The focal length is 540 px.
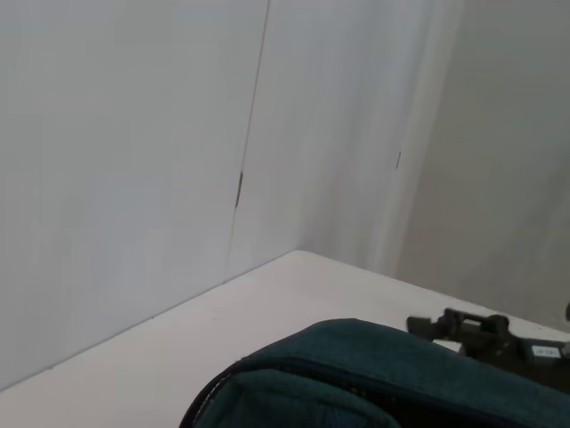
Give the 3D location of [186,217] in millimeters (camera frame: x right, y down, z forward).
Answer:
(-95, 1, 558)

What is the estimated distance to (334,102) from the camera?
32.62 inches

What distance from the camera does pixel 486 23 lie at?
1.492 m

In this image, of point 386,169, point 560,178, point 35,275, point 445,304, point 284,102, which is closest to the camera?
point 35,275

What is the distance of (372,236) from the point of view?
50.72 inches

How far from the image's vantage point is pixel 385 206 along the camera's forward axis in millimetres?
1312

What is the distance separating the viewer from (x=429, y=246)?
5.343 ft

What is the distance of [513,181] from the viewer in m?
1.503

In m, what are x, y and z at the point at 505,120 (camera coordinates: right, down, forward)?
(0.618, -0.262, 1.497)

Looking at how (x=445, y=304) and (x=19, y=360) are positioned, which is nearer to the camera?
(x=19, y=360)

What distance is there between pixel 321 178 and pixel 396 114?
387mm

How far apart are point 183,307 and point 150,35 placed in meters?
0.303

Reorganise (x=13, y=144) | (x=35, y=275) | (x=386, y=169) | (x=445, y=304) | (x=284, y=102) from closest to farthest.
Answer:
1. (x=13, y=144)
2. (x=35, y=275)
3. (x=284, y=102)
4. (x=445, y=304)
5. (x=386, y=169)

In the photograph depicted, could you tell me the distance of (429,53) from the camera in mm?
1280

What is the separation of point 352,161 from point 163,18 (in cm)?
58.8

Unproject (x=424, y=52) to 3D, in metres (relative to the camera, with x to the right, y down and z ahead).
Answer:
(0.327, -0.371, 1.232)

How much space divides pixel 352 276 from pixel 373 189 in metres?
0.371

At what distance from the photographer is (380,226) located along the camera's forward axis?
1323mm

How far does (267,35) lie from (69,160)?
29.1cm

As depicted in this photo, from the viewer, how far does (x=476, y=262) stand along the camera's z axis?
1571mm

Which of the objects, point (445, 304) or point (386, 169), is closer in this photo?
point (445, 304)

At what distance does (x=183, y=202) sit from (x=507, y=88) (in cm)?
122.8

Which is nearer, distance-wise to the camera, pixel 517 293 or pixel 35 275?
pixel 35 275
